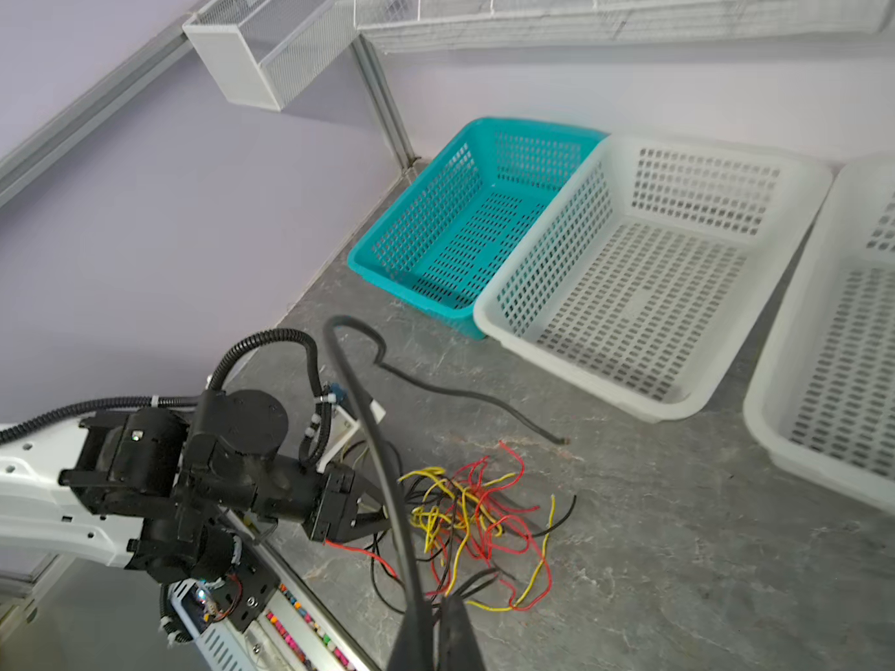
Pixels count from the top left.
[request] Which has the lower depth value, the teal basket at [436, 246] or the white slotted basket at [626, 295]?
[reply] the white slotted basket
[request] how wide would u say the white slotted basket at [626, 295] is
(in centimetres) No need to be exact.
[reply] about 27 cm
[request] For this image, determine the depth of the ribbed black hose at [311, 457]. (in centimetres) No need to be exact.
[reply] about 42 cm
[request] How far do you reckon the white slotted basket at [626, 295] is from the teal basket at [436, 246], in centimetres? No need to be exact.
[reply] about 33 cm
